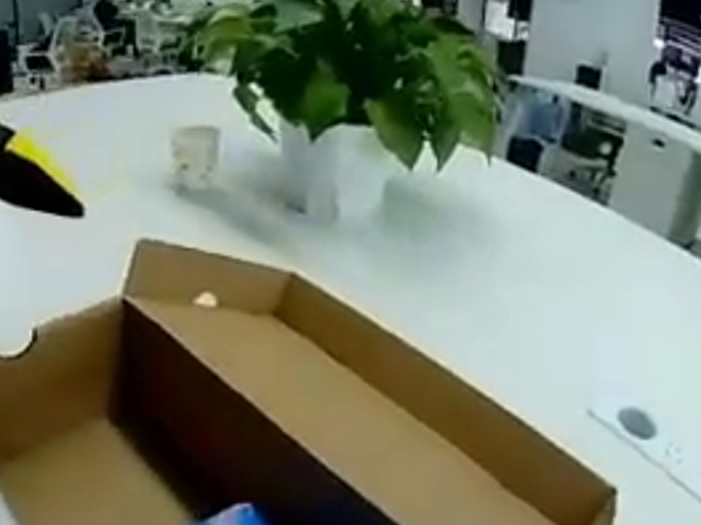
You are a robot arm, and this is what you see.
Query: Pick the farther one: pixel (222, 46) or pixel (81, 3).
Result: When pixel (222, 46) and pixel (81, 3) are compared by camera distance, the farther is pixel (81, 3).
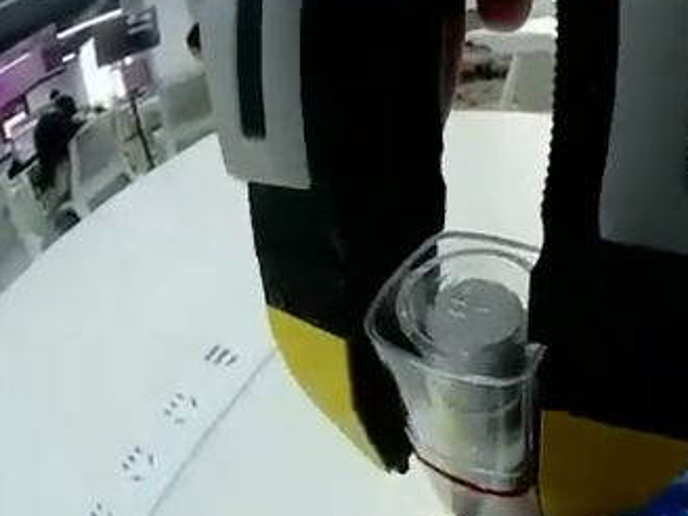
Query: Pick the farther one: pixel (334, 349) or pixel (240, 353).
Result: When pixel (334, 349) and pixel (240, 353) are compared by camera distance, the farther is pixel (240, 353).
